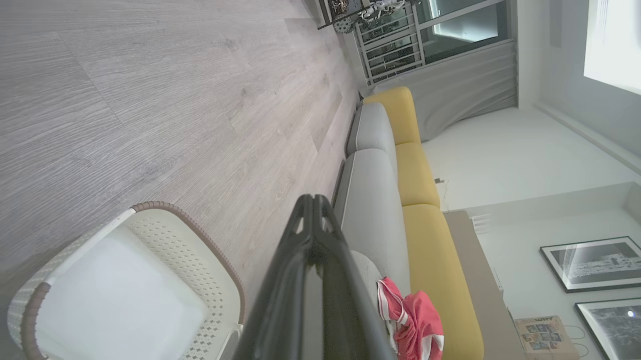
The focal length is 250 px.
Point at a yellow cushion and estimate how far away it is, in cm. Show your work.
Pixel: (397, 100)
Endpoints: (385, 91), (399, 143)
Size in pixels = √((399 − 385)² + (143 − 91)²) = 54 px
True size ≈ 67.6 cm
Distance from the camera = focal length × true size ÷ size in pixels = 250 × 67.6 ÷ 54 = 313.0 cm
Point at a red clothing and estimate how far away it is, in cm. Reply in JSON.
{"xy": [408, 314], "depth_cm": 61.1}
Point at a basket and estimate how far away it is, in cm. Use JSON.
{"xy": [134, 296], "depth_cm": 38.9}
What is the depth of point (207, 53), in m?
0.759
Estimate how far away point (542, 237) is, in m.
2.109
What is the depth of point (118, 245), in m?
0.381
